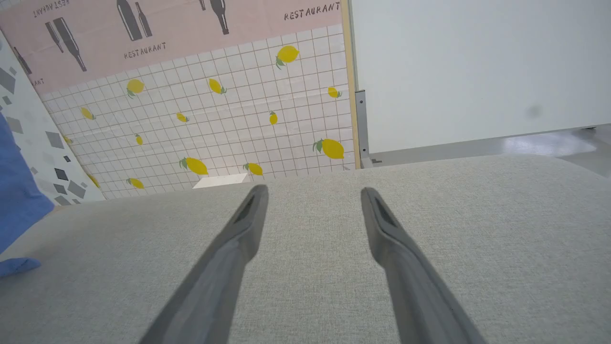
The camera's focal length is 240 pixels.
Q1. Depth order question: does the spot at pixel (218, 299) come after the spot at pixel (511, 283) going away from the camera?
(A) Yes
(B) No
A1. B

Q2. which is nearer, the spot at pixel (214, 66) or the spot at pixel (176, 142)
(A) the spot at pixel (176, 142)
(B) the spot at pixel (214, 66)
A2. B

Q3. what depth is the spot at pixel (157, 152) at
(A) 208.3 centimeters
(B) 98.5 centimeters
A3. B

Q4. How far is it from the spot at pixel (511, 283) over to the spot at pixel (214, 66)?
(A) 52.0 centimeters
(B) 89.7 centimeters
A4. B

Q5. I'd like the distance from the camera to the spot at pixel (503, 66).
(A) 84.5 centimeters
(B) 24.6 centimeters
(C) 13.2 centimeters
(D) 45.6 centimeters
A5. A

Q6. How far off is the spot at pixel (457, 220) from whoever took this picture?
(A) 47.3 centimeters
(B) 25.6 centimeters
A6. B

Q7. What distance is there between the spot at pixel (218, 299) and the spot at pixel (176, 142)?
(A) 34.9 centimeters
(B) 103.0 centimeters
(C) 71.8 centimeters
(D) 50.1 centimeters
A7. B

